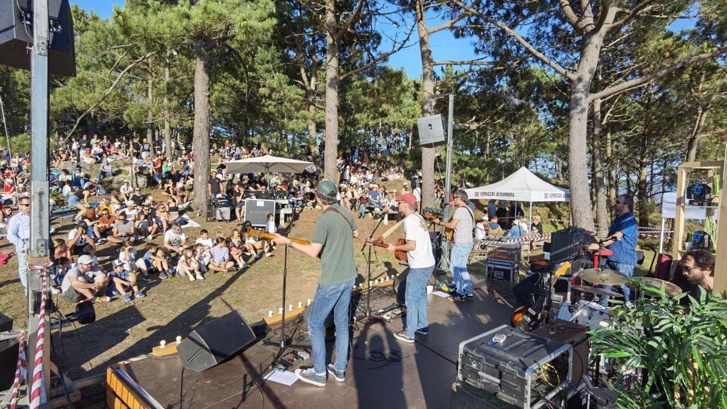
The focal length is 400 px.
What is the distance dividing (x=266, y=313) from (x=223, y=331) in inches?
99.7

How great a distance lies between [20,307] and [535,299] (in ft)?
23.7

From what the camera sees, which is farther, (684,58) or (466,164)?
(466,164)

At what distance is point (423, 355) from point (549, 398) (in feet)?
5.39

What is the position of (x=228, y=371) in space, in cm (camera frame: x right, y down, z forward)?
(-120, 149, 357)

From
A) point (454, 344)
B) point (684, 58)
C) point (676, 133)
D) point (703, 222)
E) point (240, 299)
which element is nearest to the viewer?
point (454, 344)

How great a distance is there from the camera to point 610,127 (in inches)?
770

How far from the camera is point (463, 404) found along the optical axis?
2.54m

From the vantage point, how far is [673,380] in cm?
168

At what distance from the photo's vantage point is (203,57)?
11438mm

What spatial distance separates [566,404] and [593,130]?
16181mm

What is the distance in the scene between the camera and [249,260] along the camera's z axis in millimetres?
9414

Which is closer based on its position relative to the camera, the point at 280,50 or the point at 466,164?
the point at 280,50

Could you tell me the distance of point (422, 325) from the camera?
436cm

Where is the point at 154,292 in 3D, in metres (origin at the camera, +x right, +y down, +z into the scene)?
(-3.70, 1.55, 7.06)

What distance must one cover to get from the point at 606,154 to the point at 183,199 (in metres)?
19.6

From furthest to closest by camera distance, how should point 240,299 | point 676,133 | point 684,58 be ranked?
point 676,133 > point 684,58 > point 240,299

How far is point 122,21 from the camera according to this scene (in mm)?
8211

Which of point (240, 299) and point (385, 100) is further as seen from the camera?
point (385, 100)

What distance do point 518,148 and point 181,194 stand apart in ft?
71.4

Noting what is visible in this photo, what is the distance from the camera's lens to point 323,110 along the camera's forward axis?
18812mm

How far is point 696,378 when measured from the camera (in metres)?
1.65

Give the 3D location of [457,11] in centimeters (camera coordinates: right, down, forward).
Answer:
(254, -520, 1075)
